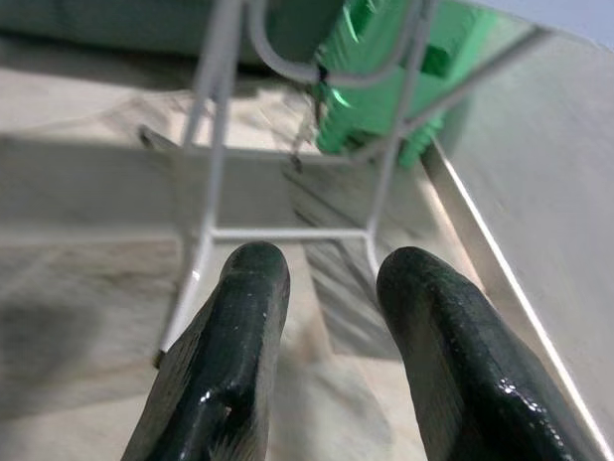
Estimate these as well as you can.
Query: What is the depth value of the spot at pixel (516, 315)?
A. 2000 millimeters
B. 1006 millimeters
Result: B.
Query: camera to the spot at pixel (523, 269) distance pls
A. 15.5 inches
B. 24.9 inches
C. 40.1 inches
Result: C.
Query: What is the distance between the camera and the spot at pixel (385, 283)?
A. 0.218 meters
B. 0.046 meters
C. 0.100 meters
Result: C.
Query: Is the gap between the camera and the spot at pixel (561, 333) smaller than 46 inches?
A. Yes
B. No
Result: A.
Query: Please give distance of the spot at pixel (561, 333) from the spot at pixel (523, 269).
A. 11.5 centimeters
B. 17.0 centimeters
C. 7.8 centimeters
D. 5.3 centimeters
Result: B.
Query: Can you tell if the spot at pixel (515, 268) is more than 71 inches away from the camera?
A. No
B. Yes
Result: A.
